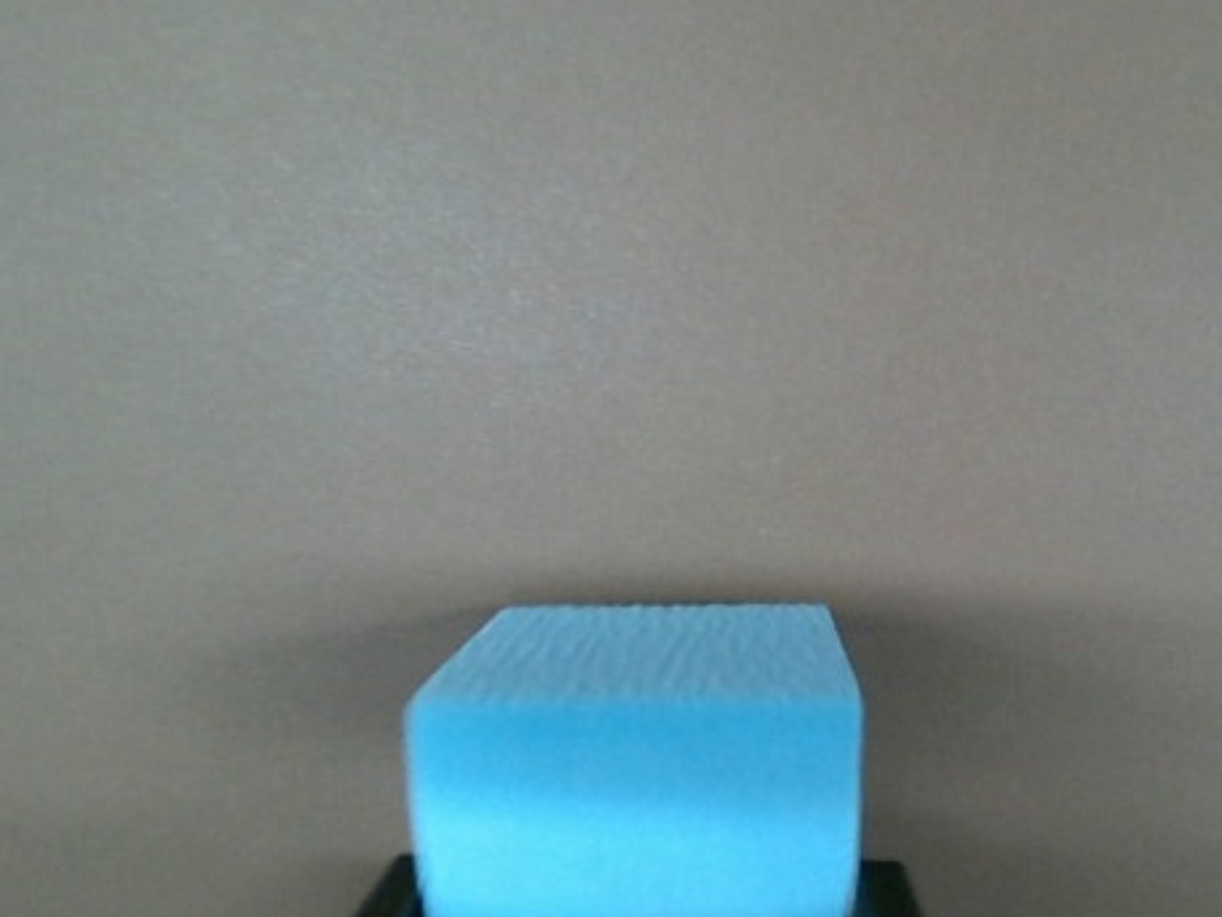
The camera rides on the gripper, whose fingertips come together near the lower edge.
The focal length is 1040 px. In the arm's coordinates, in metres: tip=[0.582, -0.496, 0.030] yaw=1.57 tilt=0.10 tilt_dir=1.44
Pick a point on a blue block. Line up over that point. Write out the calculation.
Blue block: pixel (643, 744)
Going straight down, the gripper lands at: (649, 905)
Gap right in the picture: about -0.001 m
Gap up in the picture: about 0.034 m
Picture right, in the arm's axes = (cos(yaw), sin(yaw)) = (cos(1.57), sin(1.57)) = (0.001, 1.000)
Picture up, in the arm's axes = (-sin(yaw), cos(yaw)) = (-1.000, 0.001)
Move = gap right * picture right + gap up * picture up = -0.001 * (0.001, 1.000) + 0.034 * (-1.000, 0.001) = (-0.034, -0.001) m
New position = tip + move = (0.582, -0.496) + (-0.034, -0.001) = (0.548, -0.497) m
Distance to move = sqrt((-0.034)^2 + (-0.001)^2) = 0.034 m
Already lined up (within 0.02 m)? 0.034 >= 0.02, so no
